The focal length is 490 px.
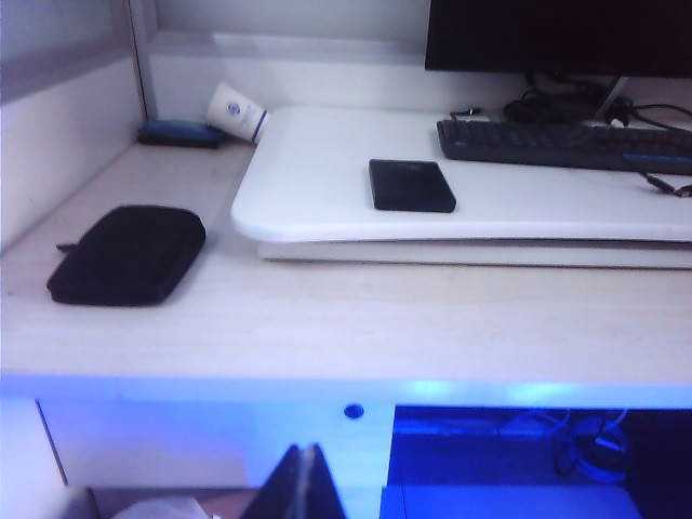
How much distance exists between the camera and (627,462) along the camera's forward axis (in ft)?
3.92

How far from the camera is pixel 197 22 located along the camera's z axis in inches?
31.34

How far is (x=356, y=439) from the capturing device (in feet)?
1.95

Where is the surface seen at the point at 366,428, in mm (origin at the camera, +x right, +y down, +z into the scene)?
(13, 200, 585)

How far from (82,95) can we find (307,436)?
1.692ft

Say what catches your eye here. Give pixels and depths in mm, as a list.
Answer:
- desk [325,325]: 417 mm
- raised white board [315,207]: 482 mm

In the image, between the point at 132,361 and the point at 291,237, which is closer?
the point at 132,361

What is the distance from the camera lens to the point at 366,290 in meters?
0.47

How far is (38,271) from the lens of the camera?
461mm

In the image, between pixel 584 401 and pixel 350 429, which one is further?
pixel 350 429

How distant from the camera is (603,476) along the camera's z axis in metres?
1.18

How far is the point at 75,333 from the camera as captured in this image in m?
0.39

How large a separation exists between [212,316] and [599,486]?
1139mm

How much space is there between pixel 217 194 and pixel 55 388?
0.34m

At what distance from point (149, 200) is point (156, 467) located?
327 millimetres

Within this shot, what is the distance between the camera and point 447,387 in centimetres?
37.2

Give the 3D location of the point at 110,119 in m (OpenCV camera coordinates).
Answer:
(-0.353, -0.205, 0.714)

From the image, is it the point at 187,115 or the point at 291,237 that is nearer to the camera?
the point at 291,237
